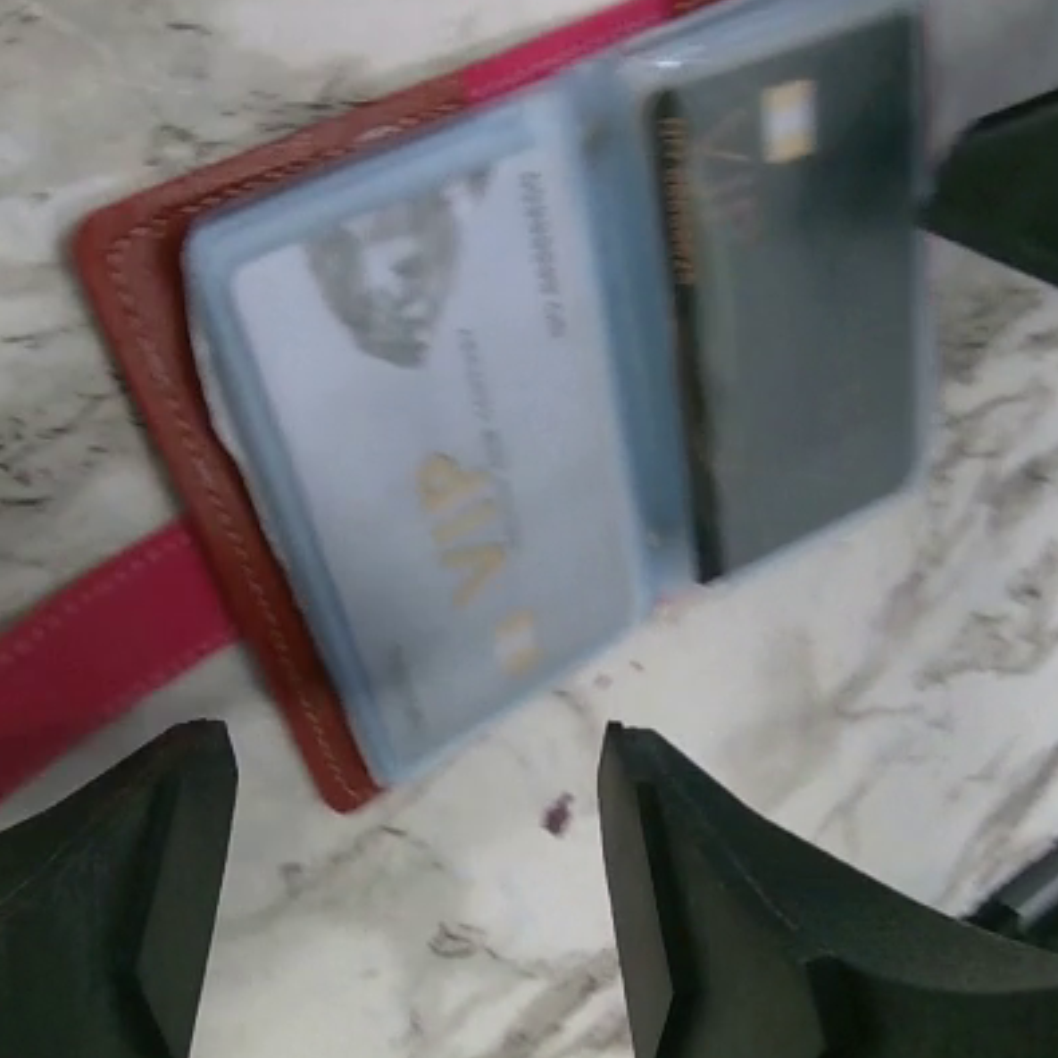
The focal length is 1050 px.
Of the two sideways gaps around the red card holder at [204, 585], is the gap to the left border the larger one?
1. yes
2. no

2.

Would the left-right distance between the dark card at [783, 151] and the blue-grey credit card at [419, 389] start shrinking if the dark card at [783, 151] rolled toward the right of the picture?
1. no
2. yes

1.

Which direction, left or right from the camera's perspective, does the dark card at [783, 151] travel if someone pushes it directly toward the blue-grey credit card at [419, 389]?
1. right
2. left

2.

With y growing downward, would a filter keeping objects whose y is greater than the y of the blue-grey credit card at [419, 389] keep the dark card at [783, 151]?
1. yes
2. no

2.

